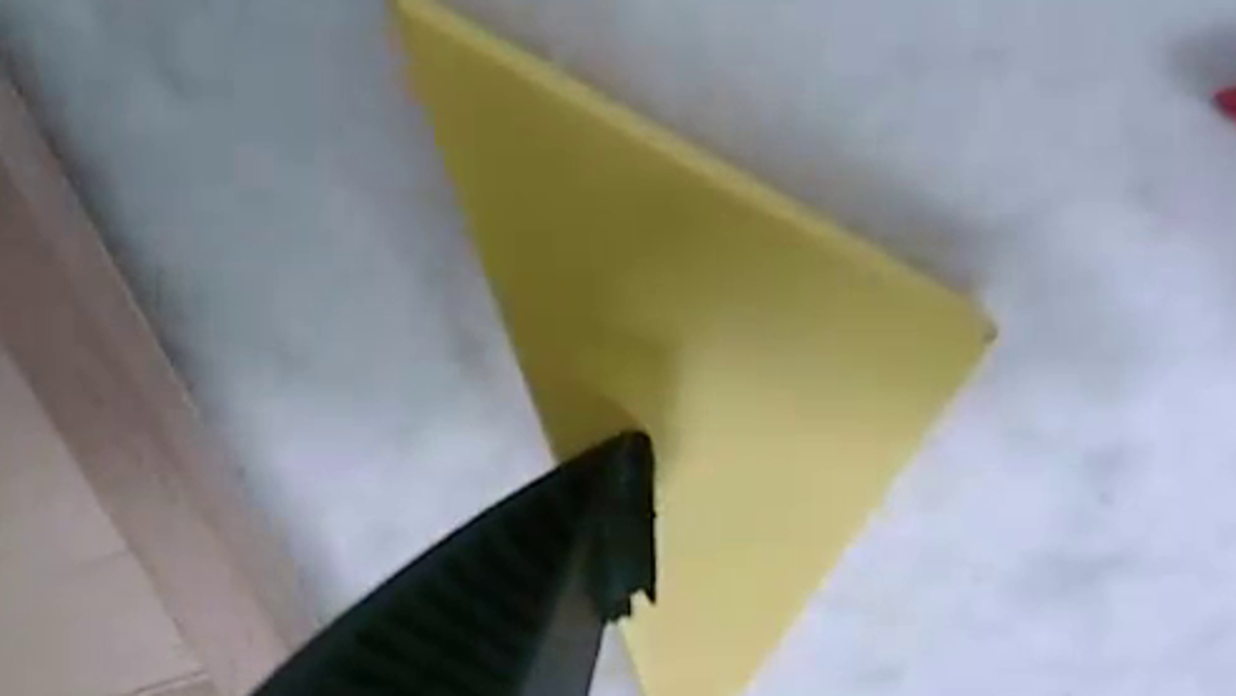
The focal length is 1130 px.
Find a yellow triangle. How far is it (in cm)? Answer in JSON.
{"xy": [684, 305], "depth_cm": 11.7}
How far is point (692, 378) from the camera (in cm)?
12.0
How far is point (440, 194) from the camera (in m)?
0.114
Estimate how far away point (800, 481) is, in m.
0.126
